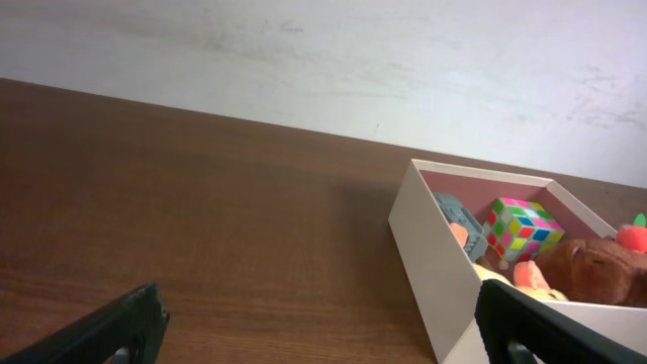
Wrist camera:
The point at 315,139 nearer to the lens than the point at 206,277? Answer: No
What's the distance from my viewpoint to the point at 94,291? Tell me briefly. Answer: 10.4 inches, roughly.
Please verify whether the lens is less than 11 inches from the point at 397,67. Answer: No
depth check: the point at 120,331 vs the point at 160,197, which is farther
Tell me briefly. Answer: The point at 160,197, by depth.
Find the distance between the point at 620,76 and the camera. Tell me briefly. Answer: The camera is 22.7 inches from the point at 620,76.
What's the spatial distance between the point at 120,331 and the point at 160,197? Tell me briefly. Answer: Around 13.2 inches, point to point.
